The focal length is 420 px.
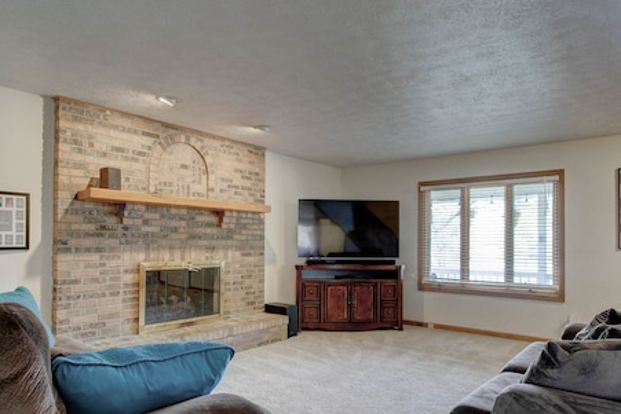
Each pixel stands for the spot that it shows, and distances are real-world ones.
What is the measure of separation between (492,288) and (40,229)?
4.92 m

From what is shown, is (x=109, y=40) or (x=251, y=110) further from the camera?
(x=251, y=110)

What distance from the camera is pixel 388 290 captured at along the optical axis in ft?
18.0

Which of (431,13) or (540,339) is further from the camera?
(540,339)

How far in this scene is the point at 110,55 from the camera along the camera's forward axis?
112 inches

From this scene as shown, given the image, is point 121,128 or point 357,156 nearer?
point 121,128

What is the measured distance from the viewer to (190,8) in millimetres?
2252

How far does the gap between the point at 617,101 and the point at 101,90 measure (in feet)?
13.8

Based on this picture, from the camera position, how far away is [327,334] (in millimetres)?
5184

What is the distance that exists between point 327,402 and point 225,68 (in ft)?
8.16

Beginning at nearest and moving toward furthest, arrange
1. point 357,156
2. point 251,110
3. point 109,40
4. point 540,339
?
point 109,40, point 251,110, point 540,339, point 357,156

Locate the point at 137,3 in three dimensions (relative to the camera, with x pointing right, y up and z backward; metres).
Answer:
(-0.87, 1.01, -2.22)

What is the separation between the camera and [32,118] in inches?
143

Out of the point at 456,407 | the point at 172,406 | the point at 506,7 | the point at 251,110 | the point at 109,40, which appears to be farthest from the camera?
the point at 251,110

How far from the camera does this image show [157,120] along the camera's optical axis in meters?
4.30

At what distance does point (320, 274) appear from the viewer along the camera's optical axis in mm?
5991

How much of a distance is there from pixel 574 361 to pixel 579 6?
1764 millimetres

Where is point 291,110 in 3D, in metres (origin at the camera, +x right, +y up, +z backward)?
(-0.17, 0.87, -3.90)

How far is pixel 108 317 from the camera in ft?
12.5

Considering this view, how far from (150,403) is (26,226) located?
3023 mm

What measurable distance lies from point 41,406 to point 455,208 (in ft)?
17.6

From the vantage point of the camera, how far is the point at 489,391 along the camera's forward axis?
1.74 m

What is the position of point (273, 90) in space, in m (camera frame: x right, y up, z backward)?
(-0.29, 0.91, -3.40)
